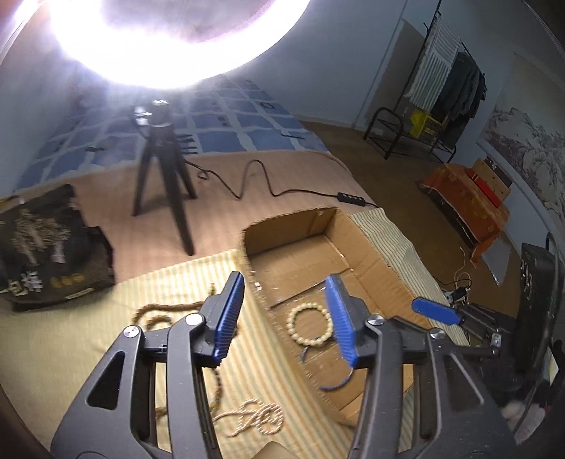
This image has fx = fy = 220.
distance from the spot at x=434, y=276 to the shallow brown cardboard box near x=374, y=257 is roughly 82.3 centimetres
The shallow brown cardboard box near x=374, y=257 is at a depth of 28.8 centimetres.
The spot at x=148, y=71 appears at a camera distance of 13.4 centimetres.
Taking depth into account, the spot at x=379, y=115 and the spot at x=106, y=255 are 221.3 centimetres apart.
